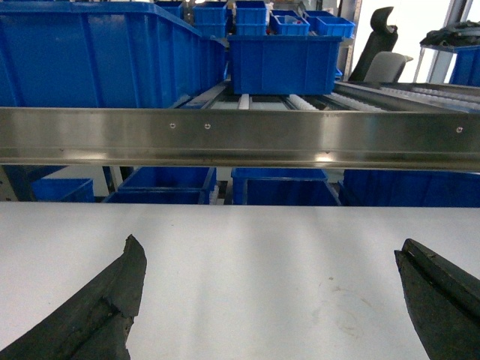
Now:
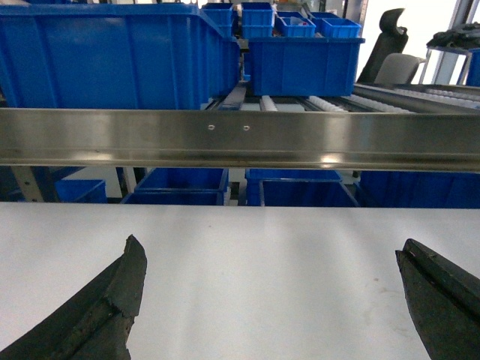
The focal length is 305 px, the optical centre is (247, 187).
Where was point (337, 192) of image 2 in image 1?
[322, 191]
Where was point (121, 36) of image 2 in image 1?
[78, 34]
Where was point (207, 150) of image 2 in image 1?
[170, 148]
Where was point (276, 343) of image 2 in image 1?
[220, 342]
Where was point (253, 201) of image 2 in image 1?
[238, 200]
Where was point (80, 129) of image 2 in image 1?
[41, 127]
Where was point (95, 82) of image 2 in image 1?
[56, 80]
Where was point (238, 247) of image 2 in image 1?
[199, 245]
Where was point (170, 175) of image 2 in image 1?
[158, 173]
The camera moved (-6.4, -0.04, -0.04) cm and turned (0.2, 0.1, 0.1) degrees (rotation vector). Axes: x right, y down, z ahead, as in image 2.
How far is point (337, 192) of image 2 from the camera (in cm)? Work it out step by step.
Same point in image 1: (322, 191)
Lens distortion: small
Corrected for the turn = (322, 191) rotated by (-0.2, -0.1, -0.1) degrees = (321, 192)
Parallax in x = 321 - 337 = -16 px
Pixels from centre = 321 - 247 = 74 px
Depth = (focal length × move right - pixels from centre × move ahead) / parallax = (305 × (-6.4) - 74 × (-0.04)) / (-16) = (-1952 - (-2.96)) / (-16) = -1949.04 / (-16) = 121.8 cm
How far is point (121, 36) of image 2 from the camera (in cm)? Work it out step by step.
Same point in image 1: (78, 34)
Lens distortion: small
Corrected for the turn = (78, 34) rotated by (-0.2, -0.1, -0.1) degrees = (77, 35)
Parallax in x = 77 - 121 = -44 px
Pixels from centre = 77 - 247 = -170 px
Depth = (focal length × move right - pixels from centre × move ahead) / parallax = (305 × (-6.4) - (-170) × (-0.04)) / (-44) = (-1952 - 6.8) / (-44) = -1958.8 / (-44) = 44.5 cm
